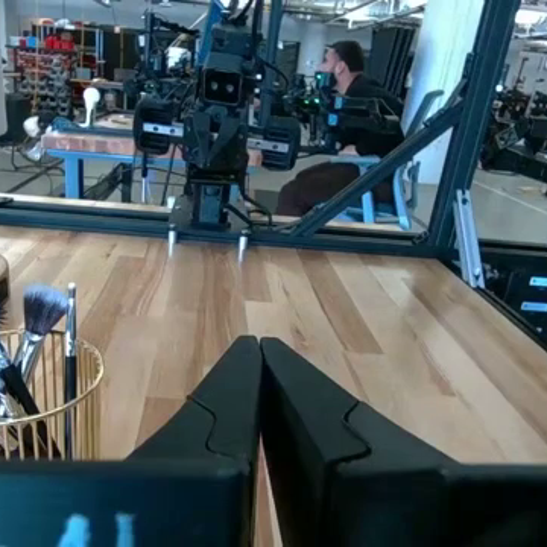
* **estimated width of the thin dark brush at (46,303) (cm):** 2
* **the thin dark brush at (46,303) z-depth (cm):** 25
